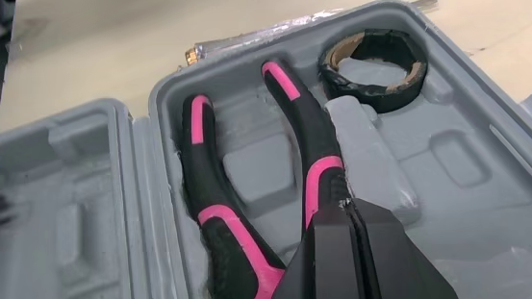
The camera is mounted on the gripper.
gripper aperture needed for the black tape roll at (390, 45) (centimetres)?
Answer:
4.3 centimetres
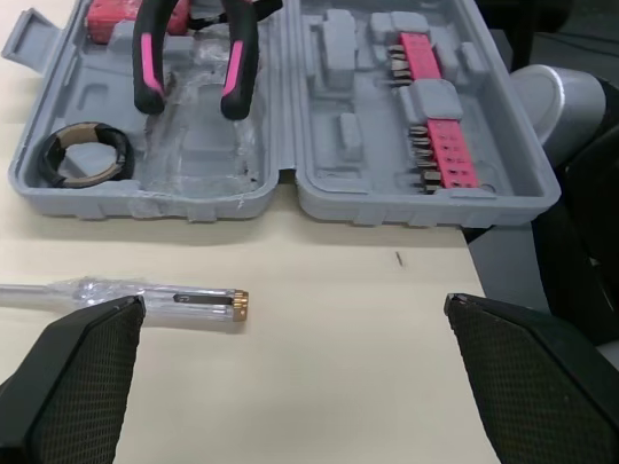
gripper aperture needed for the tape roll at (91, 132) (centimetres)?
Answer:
4.4 centimetres
